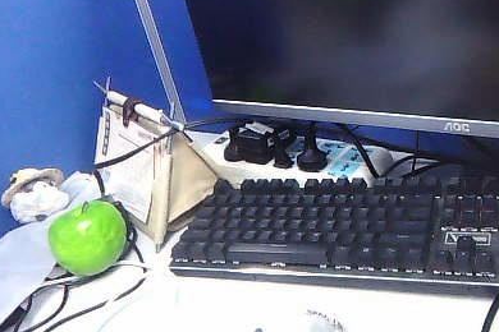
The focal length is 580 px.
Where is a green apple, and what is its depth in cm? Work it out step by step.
Location: (88, 236)
Endpoints: (75, 208), (103, 269)
Span in the image = sqrt((103 - 75)**2 + (269 - 208)**2) = 67 px
Physical span ~ 7.6 cm
Distance from the camera = focal length * physical span / span in the image = 580 * 7.6 / 67 = 65.8 cm
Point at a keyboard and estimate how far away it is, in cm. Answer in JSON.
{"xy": [480, 236], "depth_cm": 55.8}
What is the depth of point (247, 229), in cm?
64.2
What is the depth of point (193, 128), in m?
0.98
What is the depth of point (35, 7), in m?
0.76
